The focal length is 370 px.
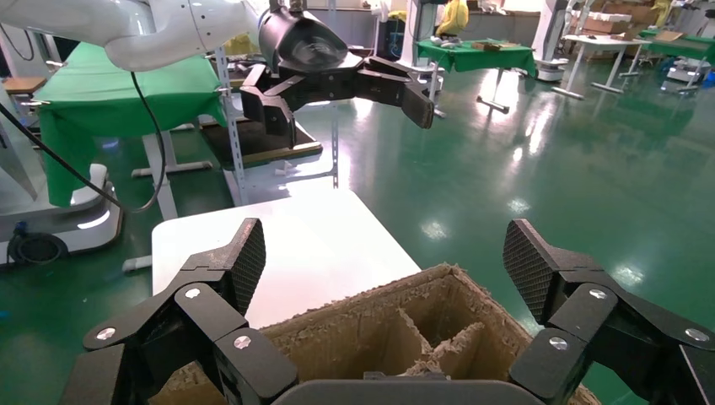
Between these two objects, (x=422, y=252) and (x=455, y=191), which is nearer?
(x=422, y=252)

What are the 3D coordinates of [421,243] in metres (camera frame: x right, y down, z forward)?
(0.347, 0.209, 2.102)

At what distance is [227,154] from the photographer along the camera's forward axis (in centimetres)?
182.7

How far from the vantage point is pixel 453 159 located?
297.8 centimetres

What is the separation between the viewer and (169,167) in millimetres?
2449

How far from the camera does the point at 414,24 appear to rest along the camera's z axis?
426.5 centimetres

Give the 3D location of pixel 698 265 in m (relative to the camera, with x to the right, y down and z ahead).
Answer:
(1.803, 0.312, 1.943)

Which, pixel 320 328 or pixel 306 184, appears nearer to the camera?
pixel 320 328

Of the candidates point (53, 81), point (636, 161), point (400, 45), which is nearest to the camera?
point (53, 81)

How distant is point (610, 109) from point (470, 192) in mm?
2617

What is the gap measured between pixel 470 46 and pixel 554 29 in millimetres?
2131

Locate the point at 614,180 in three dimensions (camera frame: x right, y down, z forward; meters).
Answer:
(1.875, -0.197, 2.692)

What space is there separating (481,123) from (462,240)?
6.269 ft

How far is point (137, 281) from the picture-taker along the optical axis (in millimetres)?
1661

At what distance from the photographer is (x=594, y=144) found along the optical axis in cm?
322.0

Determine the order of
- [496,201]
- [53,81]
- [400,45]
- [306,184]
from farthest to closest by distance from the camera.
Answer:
[400,45] → [496,201] → [306,184] → [53,81]

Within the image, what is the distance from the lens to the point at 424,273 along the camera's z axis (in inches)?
19.32

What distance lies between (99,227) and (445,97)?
3684 millimetres

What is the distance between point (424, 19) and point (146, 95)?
3863 millimetres

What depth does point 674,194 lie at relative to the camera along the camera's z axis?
99.59 inches

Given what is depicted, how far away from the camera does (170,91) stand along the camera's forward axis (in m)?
1.312

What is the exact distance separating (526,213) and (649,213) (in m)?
0.791

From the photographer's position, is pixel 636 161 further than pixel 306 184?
Yes
